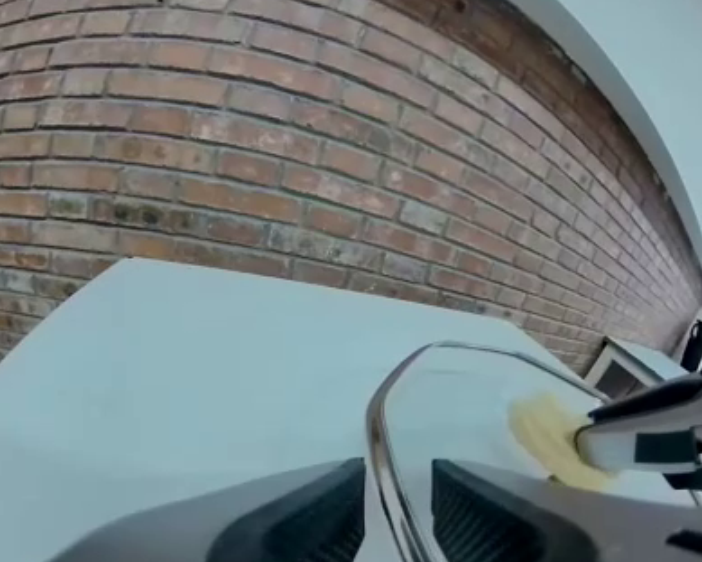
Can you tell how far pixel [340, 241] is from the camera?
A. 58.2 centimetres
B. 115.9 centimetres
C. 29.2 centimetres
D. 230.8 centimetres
A
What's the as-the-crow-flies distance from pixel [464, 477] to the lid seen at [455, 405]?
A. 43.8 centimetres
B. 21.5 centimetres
B
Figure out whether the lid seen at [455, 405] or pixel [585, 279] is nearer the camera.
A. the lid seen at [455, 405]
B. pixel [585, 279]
A
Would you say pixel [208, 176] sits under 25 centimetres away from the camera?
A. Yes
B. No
B
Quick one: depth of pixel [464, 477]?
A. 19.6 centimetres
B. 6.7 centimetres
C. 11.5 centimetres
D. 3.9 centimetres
B
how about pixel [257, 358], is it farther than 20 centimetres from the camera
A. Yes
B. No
A
